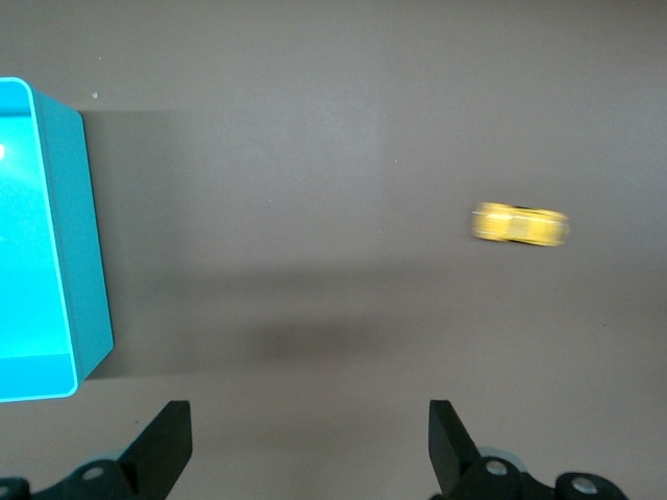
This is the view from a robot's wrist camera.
### How deep is the yellow beetle car relative to the fingertips, in the gripper's pointing direction? A rough figure will do.
364 millimetres

### need to line up on the yellow beetle car, how much each way
A rough figure will do.
right: 216 millimetres / up: 73 millimetres

